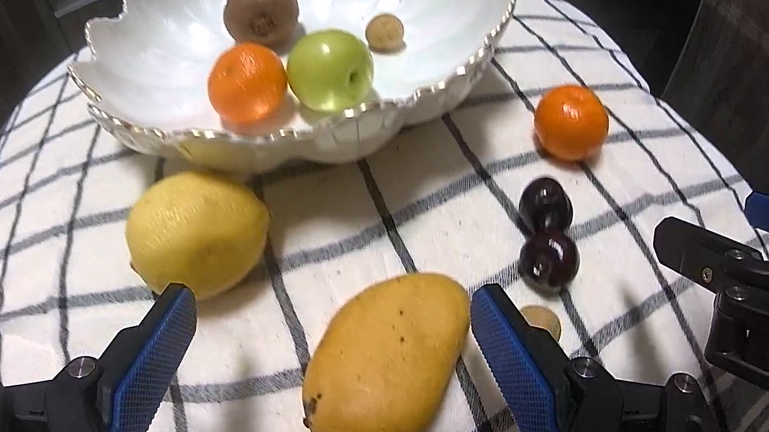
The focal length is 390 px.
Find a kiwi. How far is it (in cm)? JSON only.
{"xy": [261, 12], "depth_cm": 24.7}
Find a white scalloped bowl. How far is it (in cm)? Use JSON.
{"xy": [146, 55], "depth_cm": 26.1}
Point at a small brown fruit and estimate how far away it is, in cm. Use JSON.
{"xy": [384, 32], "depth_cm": 25.1}
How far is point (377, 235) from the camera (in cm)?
18.6
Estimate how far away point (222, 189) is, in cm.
15.1
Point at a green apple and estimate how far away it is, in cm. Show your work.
Pixel: (331, 71)
Endpoints: (287, 80), (373, 63)
Span in the image = sqrt((373 - 287)**2 + (80 - 63)**2) = 88 px
Physical span ~ 4.8 cm
Distance = focal length * physical span / span in the image = 390 * 4.8 / 88 = 21.3 cm
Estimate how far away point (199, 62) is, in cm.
28.5
